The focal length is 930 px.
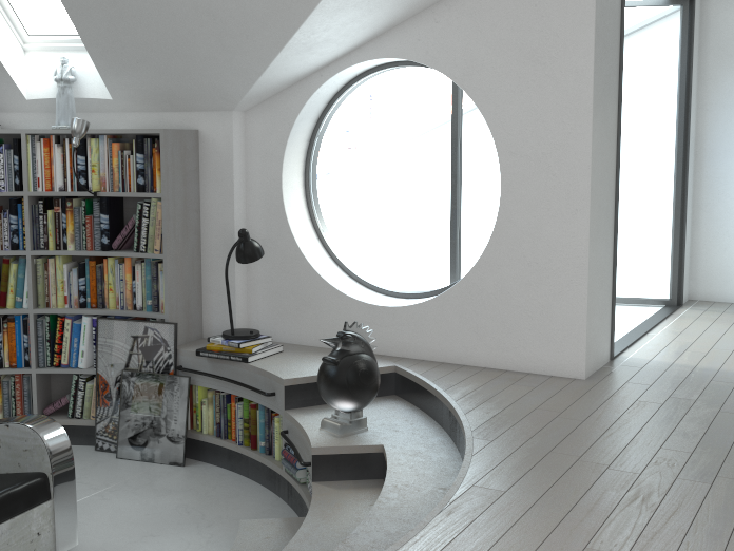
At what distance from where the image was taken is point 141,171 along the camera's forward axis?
5833 millimetres

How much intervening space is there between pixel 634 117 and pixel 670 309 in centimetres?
2256

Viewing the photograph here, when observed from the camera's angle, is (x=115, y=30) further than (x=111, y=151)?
No

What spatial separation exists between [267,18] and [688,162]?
3.88 metres

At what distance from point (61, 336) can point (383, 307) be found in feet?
7.03

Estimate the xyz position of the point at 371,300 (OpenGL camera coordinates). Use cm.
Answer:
(3, -15, -576)

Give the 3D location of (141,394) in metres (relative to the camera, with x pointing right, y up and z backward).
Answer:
(-1.41, -0.74, -5.87)

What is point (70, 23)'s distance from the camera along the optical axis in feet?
62.0

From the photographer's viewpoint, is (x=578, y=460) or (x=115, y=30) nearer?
(x=578, y=460)

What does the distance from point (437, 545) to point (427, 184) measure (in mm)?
22993

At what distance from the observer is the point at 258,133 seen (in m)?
5.93

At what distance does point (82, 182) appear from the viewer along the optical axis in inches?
234

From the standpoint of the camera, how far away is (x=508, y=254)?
521cm

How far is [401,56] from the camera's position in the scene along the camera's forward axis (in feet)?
17.7

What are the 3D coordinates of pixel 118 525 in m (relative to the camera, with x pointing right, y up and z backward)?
(-1.29, -1.29, -4.89)

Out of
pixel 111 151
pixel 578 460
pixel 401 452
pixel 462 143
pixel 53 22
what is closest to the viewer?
pixel 578 460

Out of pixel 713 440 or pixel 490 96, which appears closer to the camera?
pixel 713 440

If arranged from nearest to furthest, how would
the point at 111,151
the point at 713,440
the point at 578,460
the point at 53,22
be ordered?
the point at 578,460
the point at 713,440
the point at 111,151
the point at 53,22

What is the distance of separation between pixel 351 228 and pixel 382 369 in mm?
20908

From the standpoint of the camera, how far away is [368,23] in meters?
5.16

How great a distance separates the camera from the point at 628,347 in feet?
19.2

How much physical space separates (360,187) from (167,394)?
810 inches

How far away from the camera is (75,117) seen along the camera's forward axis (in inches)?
236
